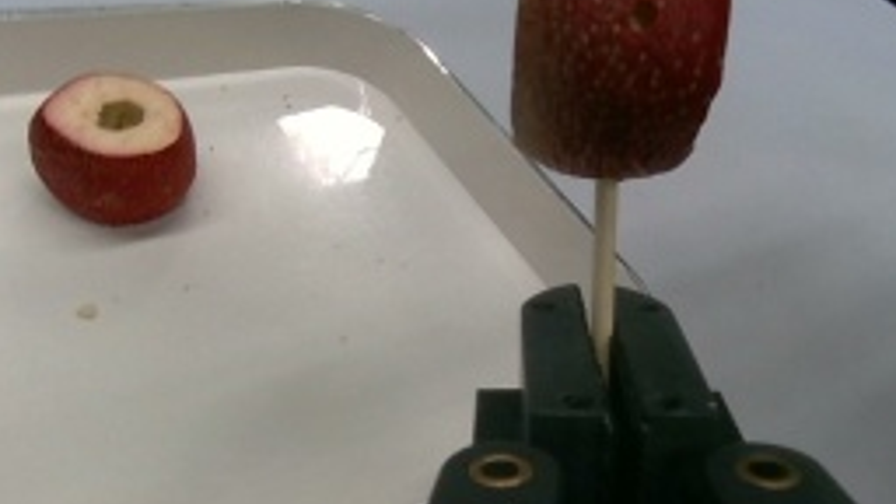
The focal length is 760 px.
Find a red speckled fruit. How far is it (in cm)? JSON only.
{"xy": [110, 141], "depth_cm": 14.9}
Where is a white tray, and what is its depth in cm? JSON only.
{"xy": [99, 414], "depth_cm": 13.2}
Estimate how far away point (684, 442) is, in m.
0.074
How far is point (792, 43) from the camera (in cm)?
34.0
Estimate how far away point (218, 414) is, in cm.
13.9
